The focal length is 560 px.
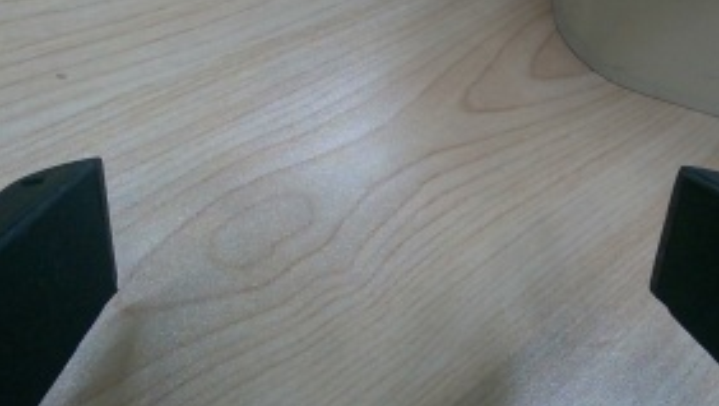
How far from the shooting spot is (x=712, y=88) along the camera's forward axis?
163 millimetres

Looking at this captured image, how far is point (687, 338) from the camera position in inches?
5.05

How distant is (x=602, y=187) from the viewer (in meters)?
0.146

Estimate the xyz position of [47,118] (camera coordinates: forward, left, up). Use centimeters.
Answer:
(12.0, 7.1, 1.9)

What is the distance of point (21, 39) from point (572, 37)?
155mm

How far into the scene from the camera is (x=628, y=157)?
0.153m

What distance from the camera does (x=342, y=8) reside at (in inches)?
6.28

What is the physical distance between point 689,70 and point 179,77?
141 mm

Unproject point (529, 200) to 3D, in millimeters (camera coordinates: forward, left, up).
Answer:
(138, -41, 1)

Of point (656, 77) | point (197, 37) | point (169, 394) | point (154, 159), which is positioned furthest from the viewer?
point (656, 77)

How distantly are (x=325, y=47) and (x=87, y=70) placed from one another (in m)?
0.061

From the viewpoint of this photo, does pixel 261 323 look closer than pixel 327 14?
Yes

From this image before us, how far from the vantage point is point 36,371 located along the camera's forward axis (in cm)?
6.8

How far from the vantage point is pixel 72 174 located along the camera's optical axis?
0.076 meters

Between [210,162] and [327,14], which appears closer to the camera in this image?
[210,162]

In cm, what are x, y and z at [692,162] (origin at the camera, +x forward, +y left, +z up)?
(15.8, -9.2, 1.2)

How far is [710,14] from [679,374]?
0.091 metres

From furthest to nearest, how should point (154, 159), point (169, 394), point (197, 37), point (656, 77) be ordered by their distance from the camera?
1. point (656, 77)
2. point (197, 37)
3. point (154, 159)
4. point (169, 394)

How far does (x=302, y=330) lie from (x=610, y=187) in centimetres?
8.9

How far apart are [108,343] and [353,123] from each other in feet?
0.243

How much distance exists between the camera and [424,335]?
11.5 cm

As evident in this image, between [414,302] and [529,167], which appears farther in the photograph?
[529,167]

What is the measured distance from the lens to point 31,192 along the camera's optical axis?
0.236 feet
